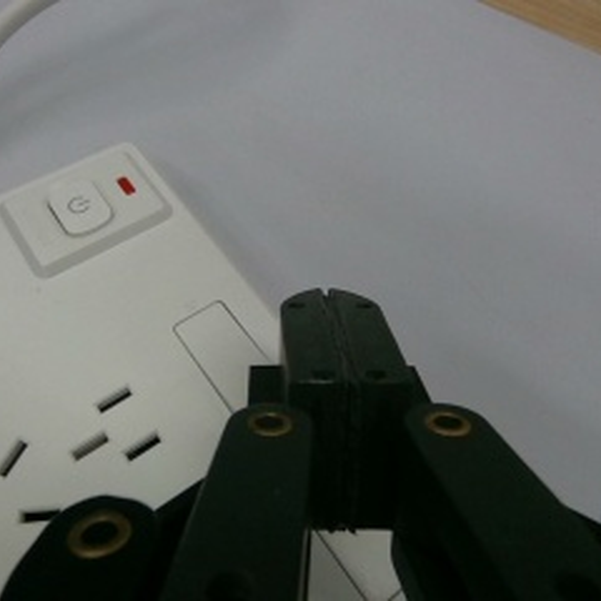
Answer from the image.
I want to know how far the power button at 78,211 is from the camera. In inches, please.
roughly 5.6 inches
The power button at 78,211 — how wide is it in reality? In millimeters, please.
roughly 12 millimeters
